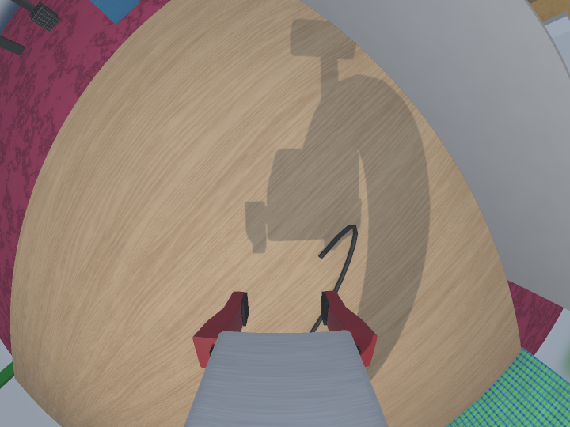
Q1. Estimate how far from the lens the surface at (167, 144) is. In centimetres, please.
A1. 23.2

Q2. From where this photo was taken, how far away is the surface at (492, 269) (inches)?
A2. 11.1

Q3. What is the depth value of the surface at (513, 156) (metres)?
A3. 0.303

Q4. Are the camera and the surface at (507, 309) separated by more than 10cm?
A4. Yes.

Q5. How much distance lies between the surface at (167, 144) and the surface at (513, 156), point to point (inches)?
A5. 24.4

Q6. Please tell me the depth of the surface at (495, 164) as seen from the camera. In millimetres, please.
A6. 370

